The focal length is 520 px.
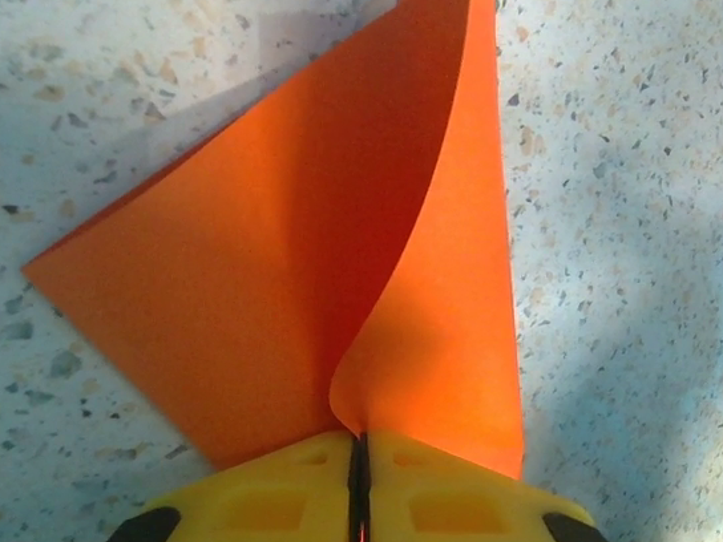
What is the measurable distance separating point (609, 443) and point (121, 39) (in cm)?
14.8

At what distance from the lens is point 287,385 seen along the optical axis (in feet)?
0.269

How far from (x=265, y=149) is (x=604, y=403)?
11.4 cm

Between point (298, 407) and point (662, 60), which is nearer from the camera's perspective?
point (298, 407)

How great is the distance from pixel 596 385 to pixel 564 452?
19 mm

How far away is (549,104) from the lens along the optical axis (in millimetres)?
105

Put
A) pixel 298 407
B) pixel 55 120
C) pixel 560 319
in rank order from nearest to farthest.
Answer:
pixel 55 120
pixel 298 407
pixel 560 319

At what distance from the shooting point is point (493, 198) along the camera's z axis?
0.324 feet

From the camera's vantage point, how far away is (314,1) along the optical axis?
0.075 m

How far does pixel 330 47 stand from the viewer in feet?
0.255

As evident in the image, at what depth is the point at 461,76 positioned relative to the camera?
0.088 m

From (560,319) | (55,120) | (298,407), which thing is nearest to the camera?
(55,120)

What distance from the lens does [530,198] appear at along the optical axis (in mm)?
108

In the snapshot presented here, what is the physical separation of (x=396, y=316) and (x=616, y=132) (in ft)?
0.234

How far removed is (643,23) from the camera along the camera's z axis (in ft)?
0.383

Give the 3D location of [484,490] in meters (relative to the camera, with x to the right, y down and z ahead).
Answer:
(0.016, 0.029, 0.068)

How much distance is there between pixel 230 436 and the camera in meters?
0.079

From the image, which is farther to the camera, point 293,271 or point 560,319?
point 560,319

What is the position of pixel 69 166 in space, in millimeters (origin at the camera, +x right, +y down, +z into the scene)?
(-36, -13, 63)

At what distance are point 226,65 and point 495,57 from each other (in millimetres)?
50

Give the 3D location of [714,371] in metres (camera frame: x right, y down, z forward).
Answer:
(0.115, 0.033, 0.169)

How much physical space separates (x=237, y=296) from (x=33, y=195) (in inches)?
1.13

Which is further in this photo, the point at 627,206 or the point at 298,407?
the point at 627,206
